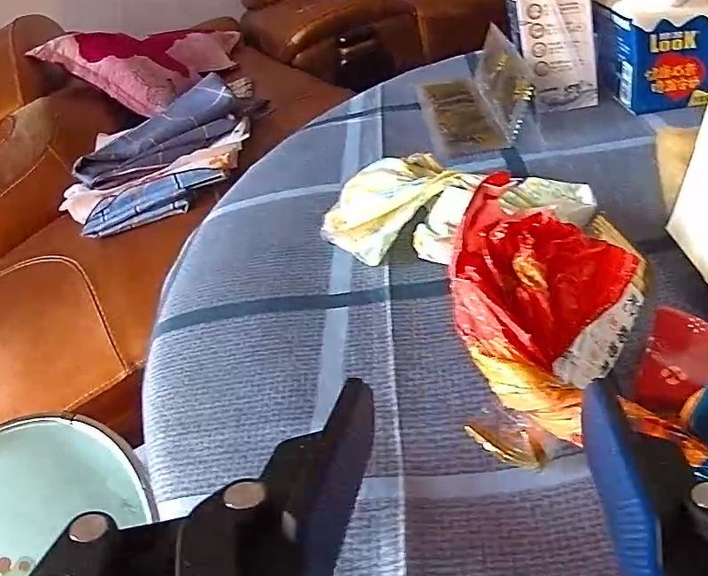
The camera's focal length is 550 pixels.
Please report the distance between the lens and pixel (588, 337). No need to be exact. Tell me briefly.
Answer:
That's 174 mm.
What depth would a depth sensor at the camera report for pixel (131, 472)? No need to be exact. Tell me briefly.
Answer:
The camera is 226 mm from pixel (131, 472).
For pixel (494, 516) and pixel (490, 400), whose distance to the camera is larger? Tell me briefly.
Answer:
Probably pixel (490, 400).
